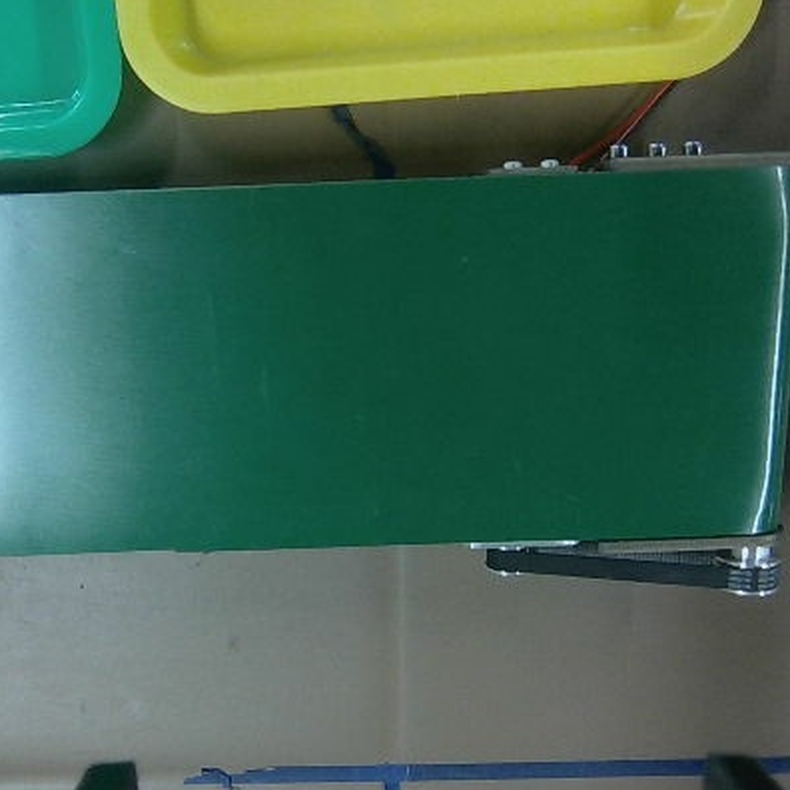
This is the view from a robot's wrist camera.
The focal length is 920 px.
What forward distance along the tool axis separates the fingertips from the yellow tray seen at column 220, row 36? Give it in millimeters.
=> I'd say 262 mm.
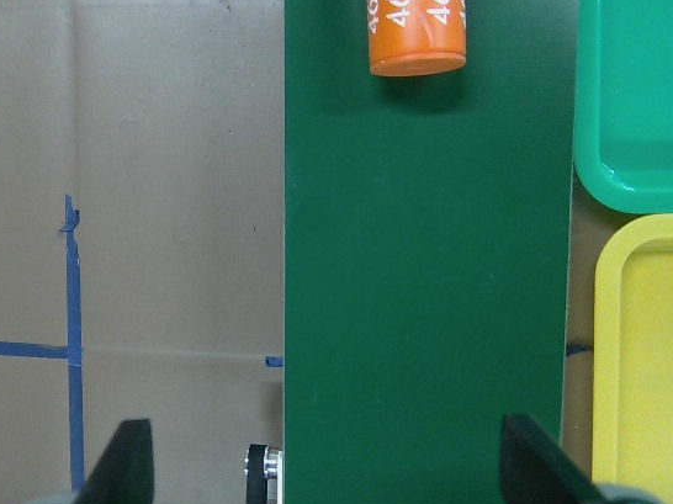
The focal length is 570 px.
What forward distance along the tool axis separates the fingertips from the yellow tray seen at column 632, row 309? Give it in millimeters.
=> I'd say 195 mm.
